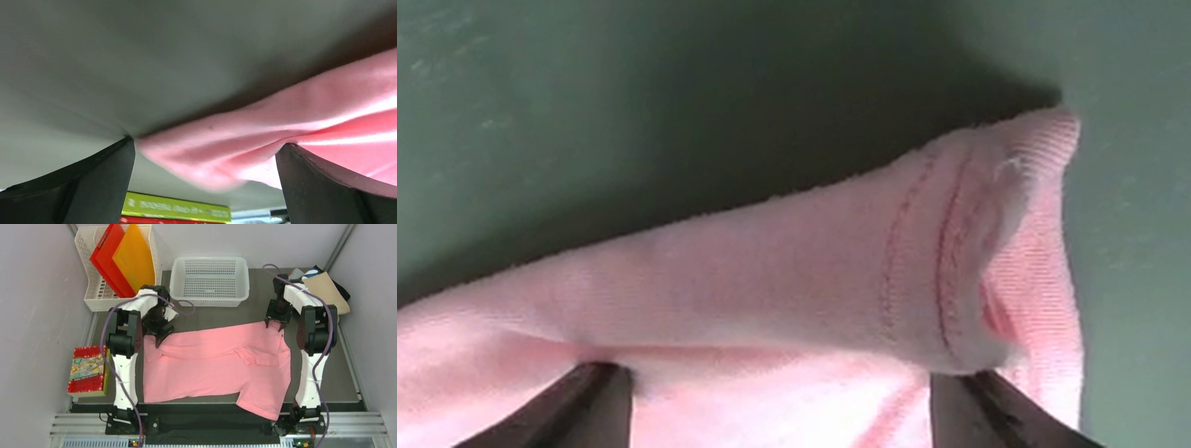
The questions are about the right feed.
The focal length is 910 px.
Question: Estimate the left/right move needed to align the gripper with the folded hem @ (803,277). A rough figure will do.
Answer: right: 4 mm

